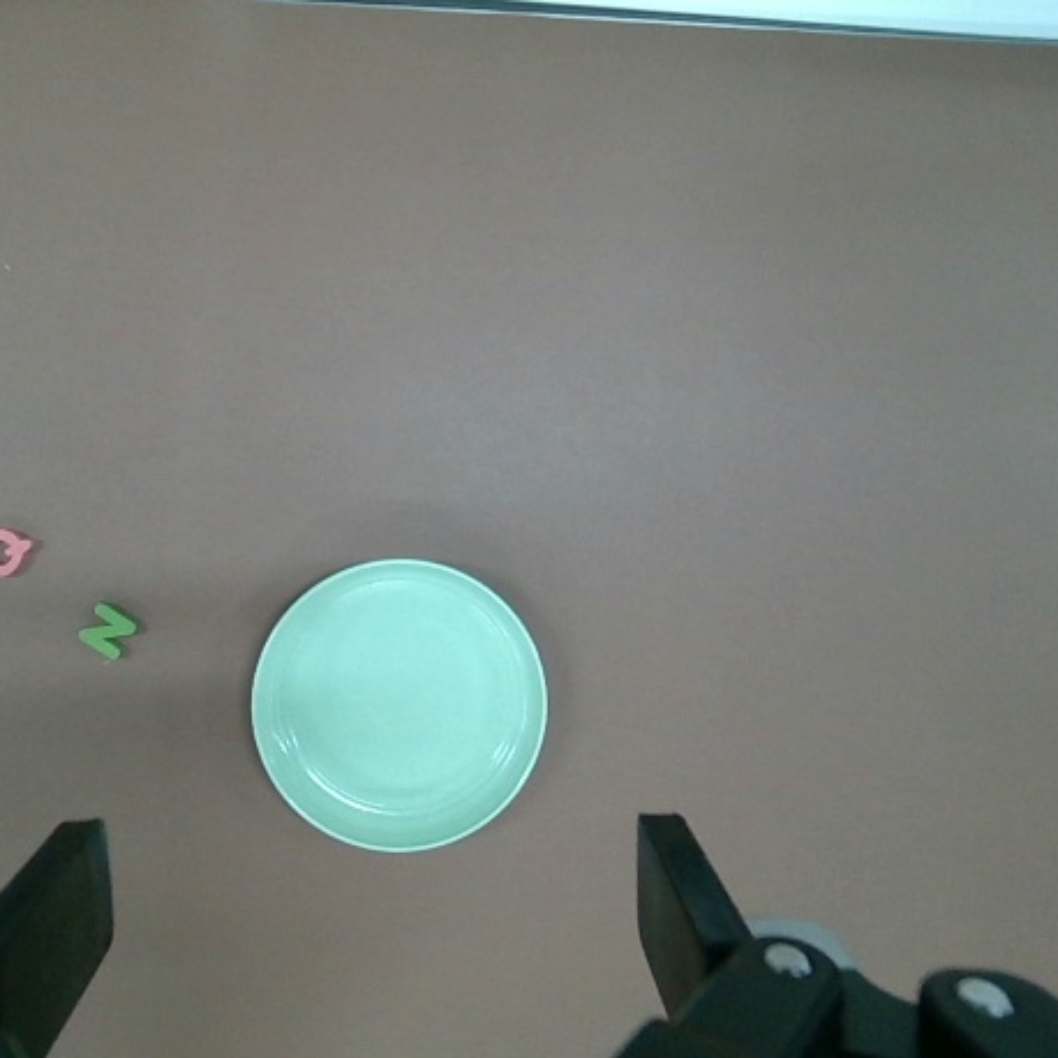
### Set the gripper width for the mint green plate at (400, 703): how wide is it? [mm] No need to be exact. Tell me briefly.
I'd say 198 millimetres.

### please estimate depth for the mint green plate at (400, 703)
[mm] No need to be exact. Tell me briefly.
I'd say 618 millimetres.

